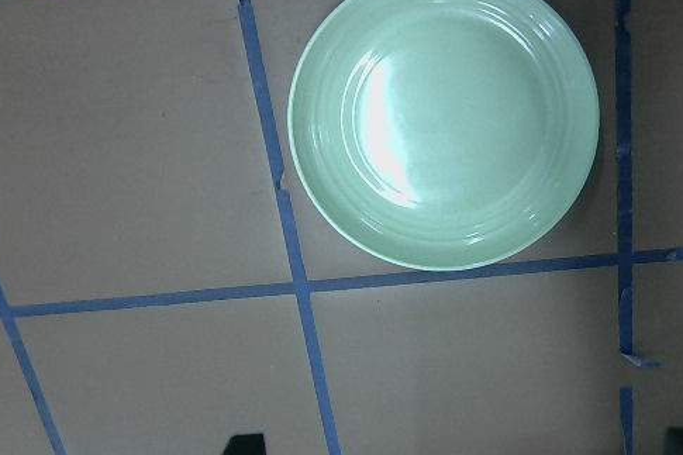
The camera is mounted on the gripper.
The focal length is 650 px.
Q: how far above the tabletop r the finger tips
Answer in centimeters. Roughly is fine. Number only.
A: 30
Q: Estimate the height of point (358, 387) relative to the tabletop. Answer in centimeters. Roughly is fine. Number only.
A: 0
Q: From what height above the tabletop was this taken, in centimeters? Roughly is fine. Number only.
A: 43
